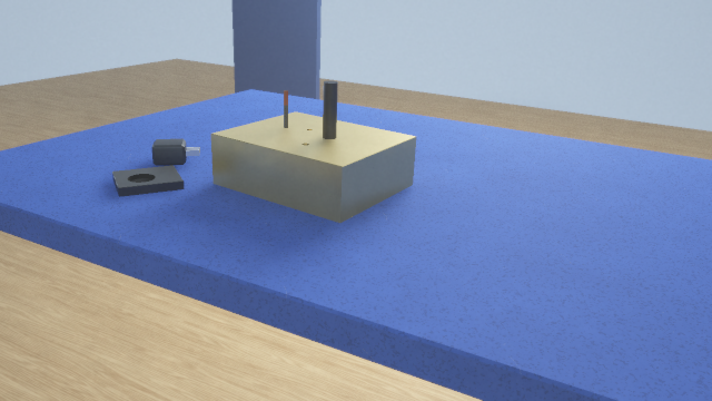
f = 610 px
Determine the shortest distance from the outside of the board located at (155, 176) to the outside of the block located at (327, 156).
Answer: 0.030 m
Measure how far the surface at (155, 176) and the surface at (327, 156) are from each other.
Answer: 0.184 m
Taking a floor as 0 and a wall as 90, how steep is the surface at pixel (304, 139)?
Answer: 0 deg
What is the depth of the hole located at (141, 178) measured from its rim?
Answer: 0.005 m
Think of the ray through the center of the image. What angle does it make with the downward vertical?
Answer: 69 deg
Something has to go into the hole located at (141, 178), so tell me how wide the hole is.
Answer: 0.026 m
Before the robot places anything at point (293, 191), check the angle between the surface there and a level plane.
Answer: 90 deg
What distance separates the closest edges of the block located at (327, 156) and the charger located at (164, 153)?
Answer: 0.060 m
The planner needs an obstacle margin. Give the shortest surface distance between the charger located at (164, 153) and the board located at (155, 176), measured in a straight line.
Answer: 0.025 m
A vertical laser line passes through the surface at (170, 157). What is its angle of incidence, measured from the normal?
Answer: 89 deg
